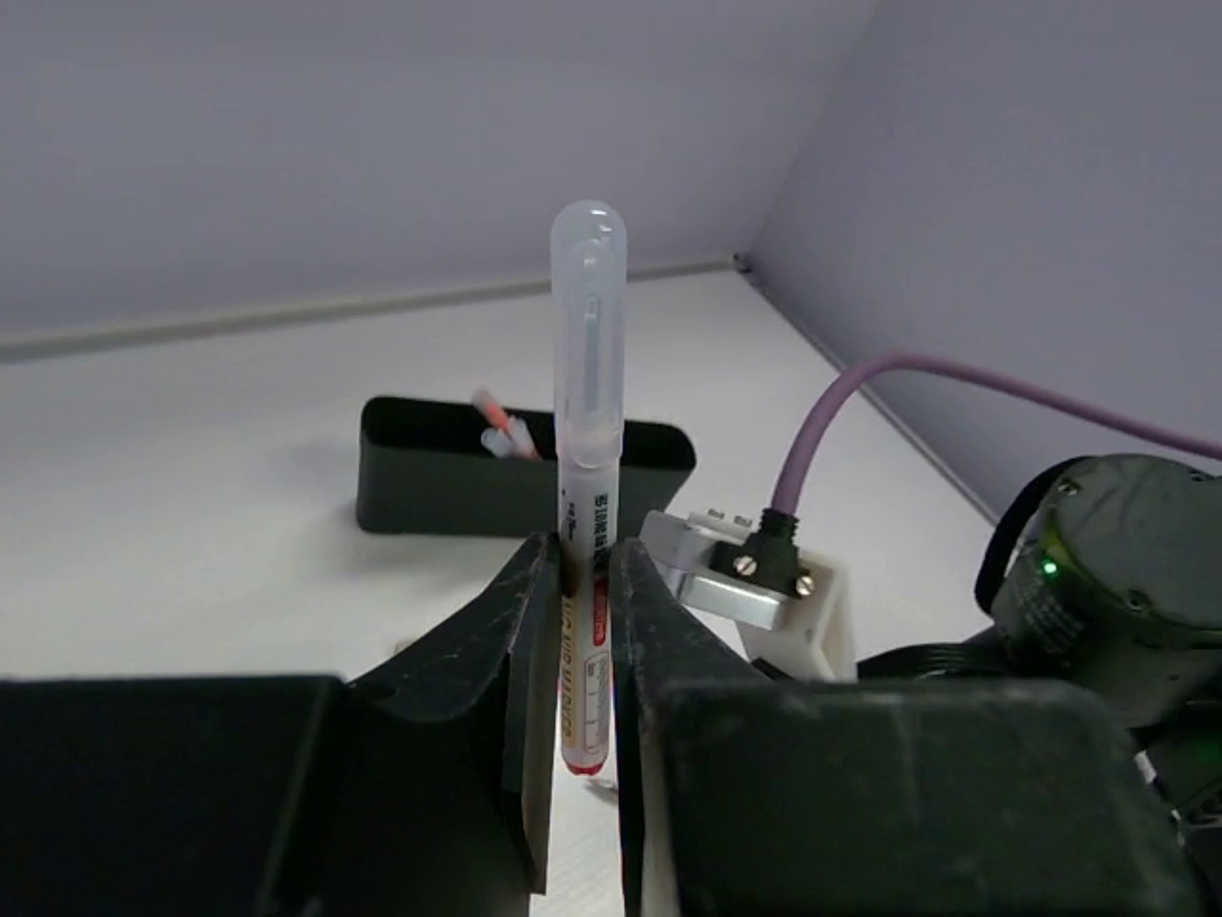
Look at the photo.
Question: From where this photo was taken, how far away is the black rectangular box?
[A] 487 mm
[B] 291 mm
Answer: A

